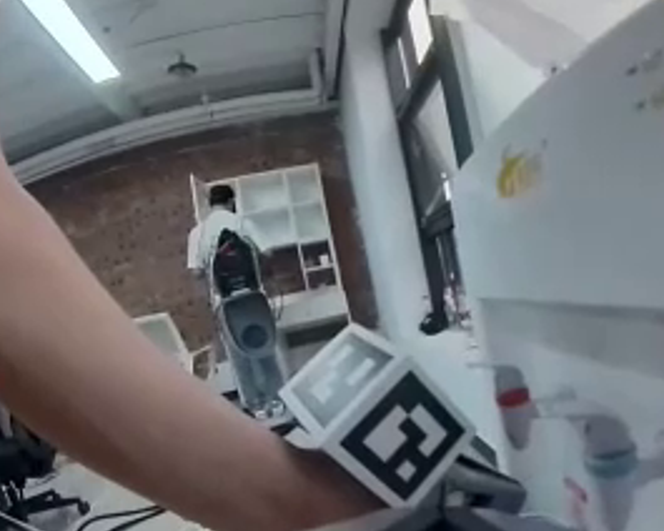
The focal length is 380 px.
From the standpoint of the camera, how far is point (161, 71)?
321.7 cm

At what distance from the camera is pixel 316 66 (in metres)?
3.373

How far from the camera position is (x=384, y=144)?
8.827ft

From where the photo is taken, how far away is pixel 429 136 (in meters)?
2.412

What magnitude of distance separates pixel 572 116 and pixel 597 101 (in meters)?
0.017

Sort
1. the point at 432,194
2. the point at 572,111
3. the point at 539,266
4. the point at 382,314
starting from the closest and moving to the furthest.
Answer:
the point at 572,111
the point at 539,266
the point at 432,194
the point at 382,314

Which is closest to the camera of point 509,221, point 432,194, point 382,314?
point 509,221

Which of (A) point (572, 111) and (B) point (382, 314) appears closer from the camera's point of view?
(A) point (572, 111)

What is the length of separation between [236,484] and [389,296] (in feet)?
9.057

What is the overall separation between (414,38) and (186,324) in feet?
10.034

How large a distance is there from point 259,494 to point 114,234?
13.395ft

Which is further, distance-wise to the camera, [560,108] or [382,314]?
[382,314]

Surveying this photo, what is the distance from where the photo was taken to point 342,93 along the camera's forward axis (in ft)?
10.824

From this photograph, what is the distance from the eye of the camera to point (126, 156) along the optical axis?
3699 millimetres

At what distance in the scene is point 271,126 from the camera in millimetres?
3716

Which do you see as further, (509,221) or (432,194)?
(432,194)

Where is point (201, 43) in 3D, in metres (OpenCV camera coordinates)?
(-1.111, -1.767, 2.989)

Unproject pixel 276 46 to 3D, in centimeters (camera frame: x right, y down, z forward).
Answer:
(-54.0, -185.9, 318.5)

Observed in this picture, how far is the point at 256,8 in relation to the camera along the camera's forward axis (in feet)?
8.891

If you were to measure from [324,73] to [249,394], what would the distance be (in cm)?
280.0

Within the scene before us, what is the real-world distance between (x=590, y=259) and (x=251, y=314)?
2.522m

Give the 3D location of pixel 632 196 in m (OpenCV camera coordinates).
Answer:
(0.102, -0.028, 0.105)

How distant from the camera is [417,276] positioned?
2.635m
